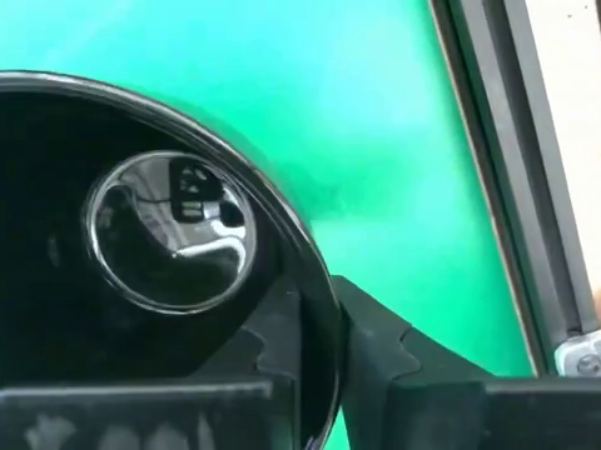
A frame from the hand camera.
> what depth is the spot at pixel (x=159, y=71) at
0.150 m
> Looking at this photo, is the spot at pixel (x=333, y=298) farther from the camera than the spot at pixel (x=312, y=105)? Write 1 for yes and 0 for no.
0
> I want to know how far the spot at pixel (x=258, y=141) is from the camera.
0.159 m
